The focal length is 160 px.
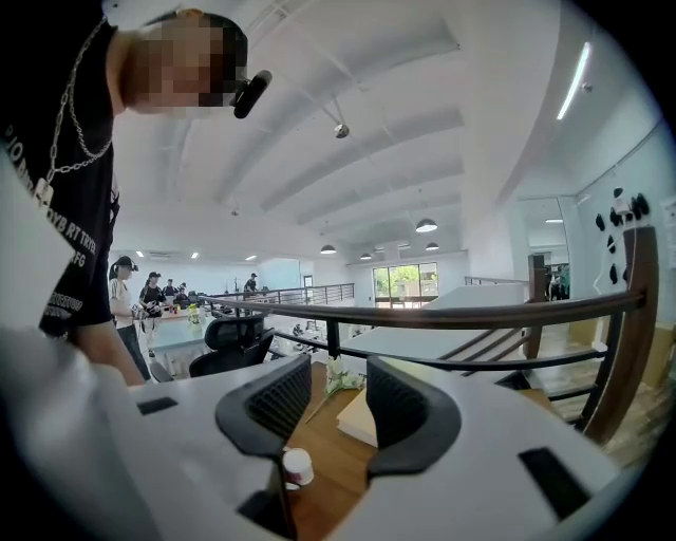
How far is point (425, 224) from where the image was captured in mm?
3301

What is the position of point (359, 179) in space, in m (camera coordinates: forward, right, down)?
(3.659, 0.559, -2.423)

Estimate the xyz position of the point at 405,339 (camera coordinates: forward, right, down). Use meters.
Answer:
(1.827, 0.841, 0.806)

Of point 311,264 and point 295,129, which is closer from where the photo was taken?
point 295,129

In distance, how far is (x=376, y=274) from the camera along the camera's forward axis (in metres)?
6.34

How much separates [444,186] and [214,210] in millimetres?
6596

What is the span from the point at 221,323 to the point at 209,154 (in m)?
3.38

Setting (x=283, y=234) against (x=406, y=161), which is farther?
(x=283, y=234)

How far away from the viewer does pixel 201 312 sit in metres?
1.71

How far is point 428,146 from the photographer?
2.44 meters

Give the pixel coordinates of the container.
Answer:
(298, 466)

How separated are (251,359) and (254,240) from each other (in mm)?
4824

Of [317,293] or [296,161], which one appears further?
[317,293]

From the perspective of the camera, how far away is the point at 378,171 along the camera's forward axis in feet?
10.68

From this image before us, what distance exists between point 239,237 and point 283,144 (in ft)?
10.38

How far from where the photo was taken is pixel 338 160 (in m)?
2.98

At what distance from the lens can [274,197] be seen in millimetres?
4231

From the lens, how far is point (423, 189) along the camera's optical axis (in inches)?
151.91
